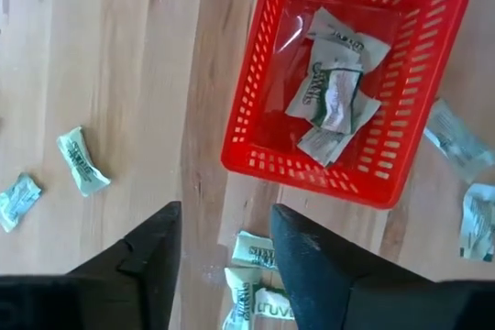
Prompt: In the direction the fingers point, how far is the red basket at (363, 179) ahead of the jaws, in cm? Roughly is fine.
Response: 10 centimeters

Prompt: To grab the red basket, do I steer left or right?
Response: right

